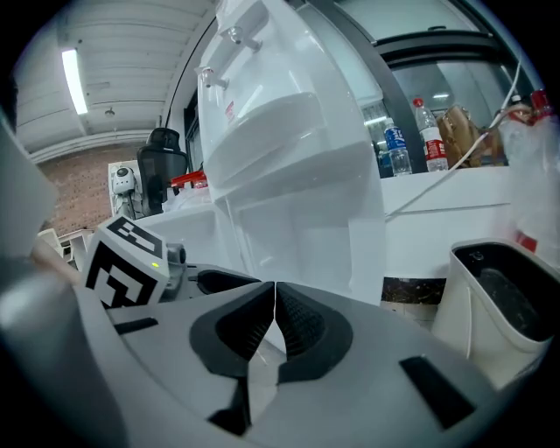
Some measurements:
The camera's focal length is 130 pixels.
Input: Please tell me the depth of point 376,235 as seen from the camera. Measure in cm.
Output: The camera is 11.7 centimeters from point 376,235.
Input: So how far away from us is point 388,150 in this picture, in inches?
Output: Point 388,150 sits about 13.5 inches away.
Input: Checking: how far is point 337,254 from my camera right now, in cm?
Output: Depth: 31.9 centimeters.
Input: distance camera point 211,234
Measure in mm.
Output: I'd estimate 276 millimeters.
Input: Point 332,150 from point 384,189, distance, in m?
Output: Around 0.298 meters, point to point.
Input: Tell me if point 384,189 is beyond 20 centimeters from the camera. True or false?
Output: True.
